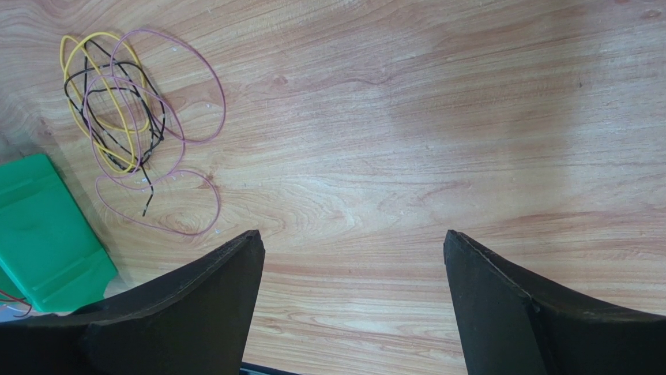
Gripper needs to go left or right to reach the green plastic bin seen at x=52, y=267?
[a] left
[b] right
a
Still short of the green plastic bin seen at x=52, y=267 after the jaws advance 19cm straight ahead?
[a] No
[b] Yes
a
